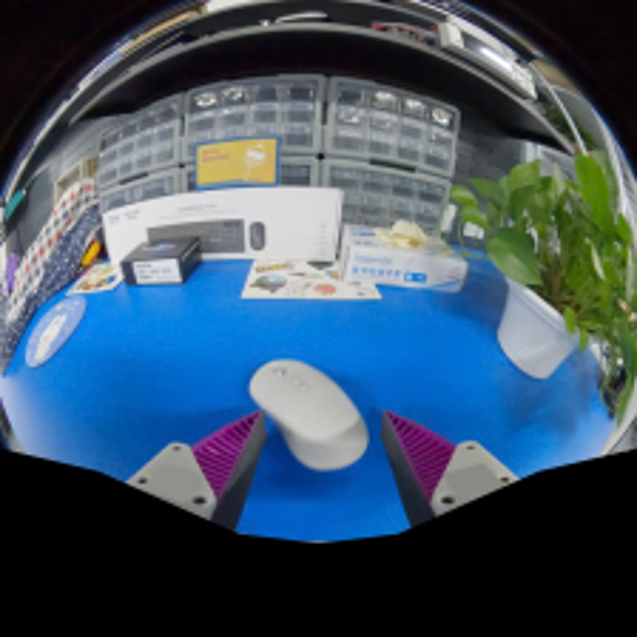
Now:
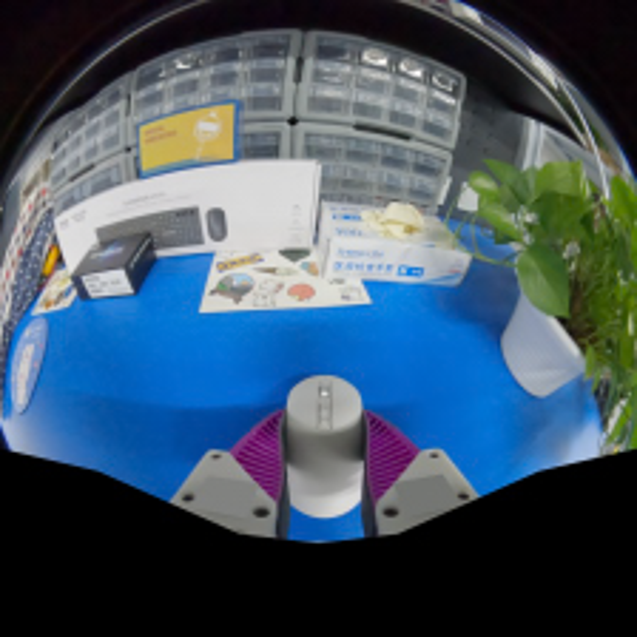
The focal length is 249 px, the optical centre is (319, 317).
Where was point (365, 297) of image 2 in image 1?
[377, 294]
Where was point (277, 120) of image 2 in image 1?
[308, 155]
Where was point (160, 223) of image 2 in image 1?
[209, 230]
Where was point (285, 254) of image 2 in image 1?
[312, 264]
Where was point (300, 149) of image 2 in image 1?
[326, 180]
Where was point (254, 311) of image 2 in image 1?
[285, 300]
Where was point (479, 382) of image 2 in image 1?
[475, 360]
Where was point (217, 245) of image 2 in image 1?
[256, 254]
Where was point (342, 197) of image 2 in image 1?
[360, 221]
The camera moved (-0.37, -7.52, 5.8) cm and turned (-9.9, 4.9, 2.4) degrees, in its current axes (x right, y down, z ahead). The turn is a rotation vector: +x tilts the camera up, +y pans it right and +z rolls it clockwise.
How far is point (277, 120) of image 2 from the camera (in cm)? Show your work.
Match in image 1: (308, 155)
Lens distortion: too large to triangulate
Depth by eye ≈ 27.3 cm
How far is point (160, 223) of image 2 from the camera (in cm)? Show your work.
Match in image 1: (209, 230)
Lens distortion: too large to triangulate
Depth by eye ≈ 29.9 cm
